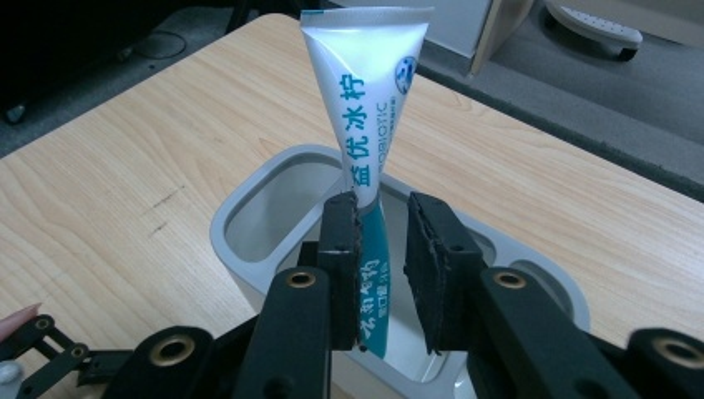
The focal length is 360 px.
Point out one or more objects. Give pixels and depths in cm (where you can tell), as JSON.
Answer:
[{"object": "white toothpaste tube", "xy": [366, 107]}, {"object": "grey holder", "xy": [249, 250], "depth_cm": 18.5}]

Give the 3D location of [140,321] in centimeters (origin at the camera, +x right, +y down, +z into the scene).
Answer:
(-14.1, 8.2, 23.9)

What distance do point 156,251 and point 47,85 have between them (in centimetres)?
128.2

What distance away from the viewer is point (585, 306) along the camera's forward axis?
0.451ft

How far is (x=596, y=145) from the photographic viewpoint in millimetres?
1170

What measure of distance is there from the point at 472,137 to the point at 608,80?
1.395 metres

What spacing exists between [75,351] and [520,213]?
313 mm

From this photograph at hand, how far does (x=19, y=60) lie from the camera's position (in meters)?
1.060

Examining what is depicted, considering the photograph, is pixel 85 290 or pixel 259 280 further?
pixel 85 290

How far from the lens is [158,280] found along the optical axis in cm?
25.6

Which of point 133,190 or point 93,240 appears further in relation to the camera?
point 133,190

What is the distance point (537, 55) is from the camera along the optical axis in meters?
1.456

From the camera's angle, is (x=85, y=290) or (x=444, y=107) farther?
(x=444, y=107)

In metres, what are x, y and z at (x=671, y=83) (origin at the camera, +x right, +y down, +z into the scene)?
(1.222, -0.439, 1.369)

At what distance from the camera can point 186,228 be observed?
281 mm

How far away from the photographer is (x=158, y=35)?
4.852ft

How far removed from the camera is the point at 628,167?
44.08 inches

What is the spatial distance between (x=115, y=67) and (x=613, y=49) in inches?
78.54
